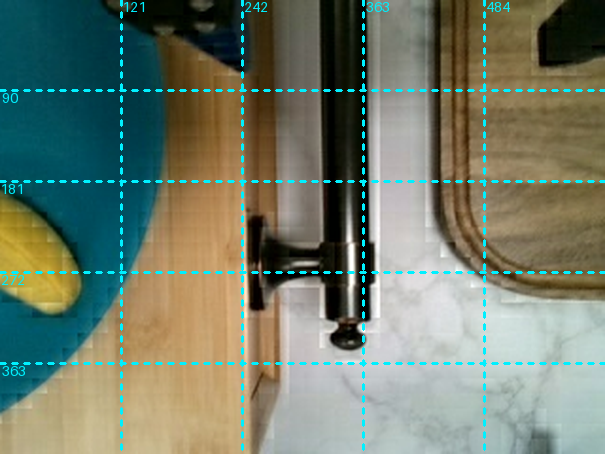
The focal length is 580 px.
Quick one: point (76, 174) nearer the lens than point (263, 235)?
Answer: yep
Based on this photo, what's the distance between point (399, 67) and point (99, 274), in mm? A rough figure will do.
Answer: 220 millimetres
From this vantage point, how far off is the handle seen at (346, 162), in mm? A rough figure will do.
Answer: 259 millimetres
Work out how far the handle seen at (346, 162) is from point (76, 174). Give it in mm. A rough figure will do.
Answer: 114 millimetres
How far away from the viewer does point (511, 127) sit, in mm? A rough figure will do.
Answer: 328 millimetres
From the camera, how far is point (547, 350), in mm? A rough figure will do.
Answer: 345 millimetres
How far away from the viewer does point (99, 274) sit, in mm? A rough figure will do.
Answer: 207 millimetres
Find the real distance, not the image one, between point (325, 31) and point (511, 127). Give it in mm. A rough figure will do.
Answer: 128 millimetres
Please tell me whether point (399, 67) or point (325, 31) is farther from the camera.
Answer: point (399, 67)
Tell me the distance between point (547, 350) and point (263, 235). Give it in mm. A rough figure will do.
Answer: 194 millimetres
